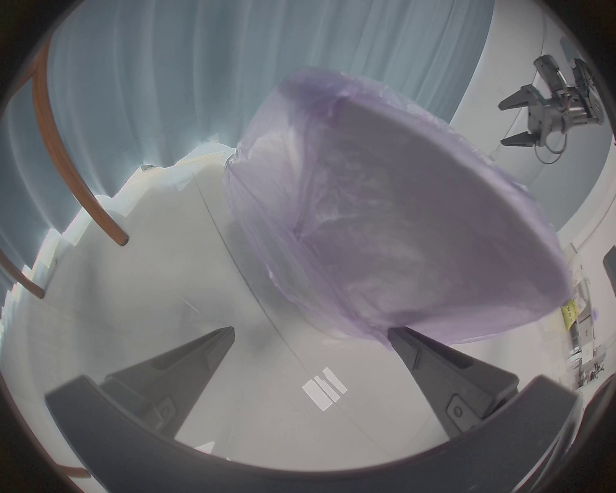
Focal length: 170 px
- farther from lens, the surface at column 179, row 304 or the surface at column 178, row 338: the surface at column 179, row 304
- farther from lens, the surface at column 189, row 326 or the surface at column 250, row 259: the surface at column 250, row 259
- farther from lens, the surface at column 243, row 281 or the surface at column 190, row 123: the surface at column 190, row 123
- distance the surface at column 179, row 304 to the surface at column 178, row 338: 5.1 centimetres
